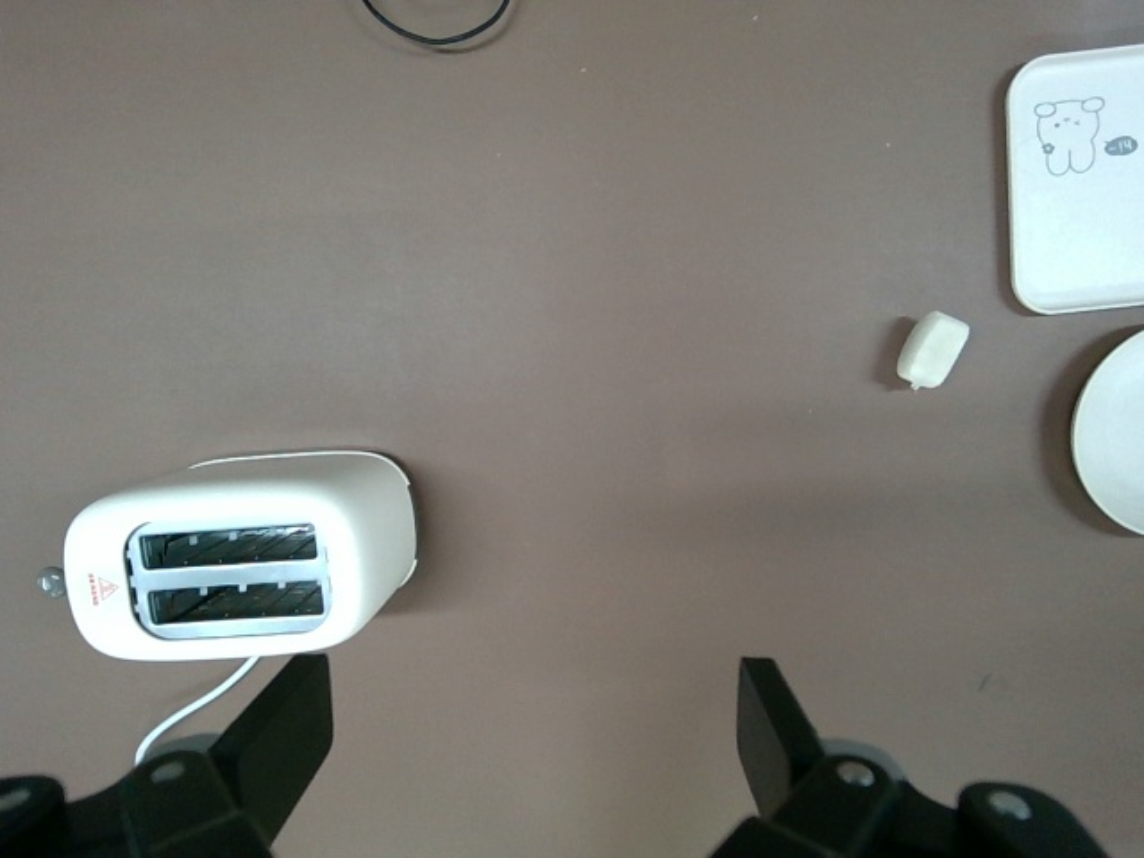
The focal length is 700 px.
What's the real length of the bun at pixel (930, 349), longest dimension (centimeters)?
6.7
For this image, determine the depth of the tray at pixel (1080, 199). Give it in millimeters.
612
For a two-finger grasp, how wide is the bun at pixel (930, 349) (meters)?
0.043
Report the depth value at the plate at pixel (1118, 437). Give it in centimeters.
63.0
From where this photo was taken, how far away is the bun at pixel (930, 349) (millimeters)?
591
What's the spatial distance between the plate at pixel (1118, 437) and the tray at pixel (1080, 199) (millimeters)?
218
